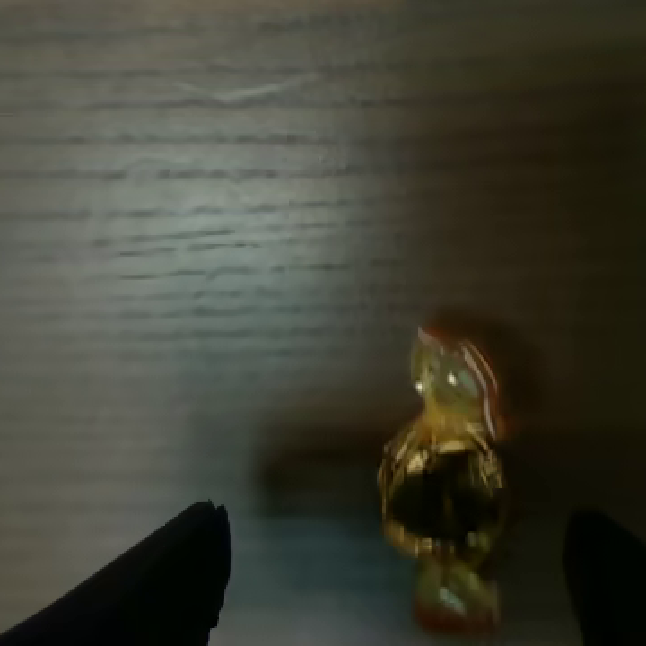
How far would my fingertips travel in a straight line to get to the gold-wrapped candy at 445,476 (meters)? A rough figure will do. approx 0.01 meters
